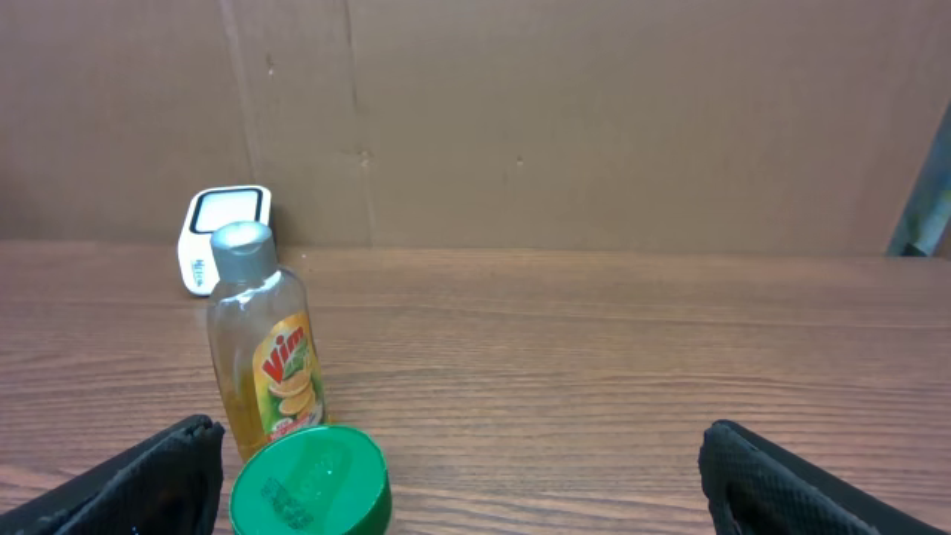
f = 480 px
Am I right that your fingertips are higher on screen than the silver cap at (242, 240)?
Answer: nope
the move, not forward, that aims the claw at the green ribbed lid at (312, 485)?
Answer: left by 6.9 centimeters and down by 10.1 centimeters
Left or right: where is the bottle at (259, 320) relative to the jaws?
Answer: left
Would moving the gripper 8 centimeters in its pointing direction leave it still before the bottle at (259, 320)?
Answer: yep
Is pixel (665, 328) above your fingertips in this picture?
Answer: yep
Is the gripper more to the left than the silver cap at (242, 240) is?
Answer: nope
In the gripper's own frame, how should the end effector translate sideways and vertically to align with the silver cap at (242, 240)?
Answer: left by 12.1 centimeters and down by 2.1 centimeters
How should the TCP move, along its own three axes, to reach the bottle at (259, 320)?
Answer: left by 11.6 centimeters, down by 6.5 centimeters and forward by 15.3 centimeters
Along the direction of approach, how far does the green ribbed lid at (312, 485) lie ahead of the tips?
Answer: 7.6 centimeters
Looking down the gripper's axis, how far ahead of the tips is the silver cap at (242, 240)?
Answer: 16.2 centimeters
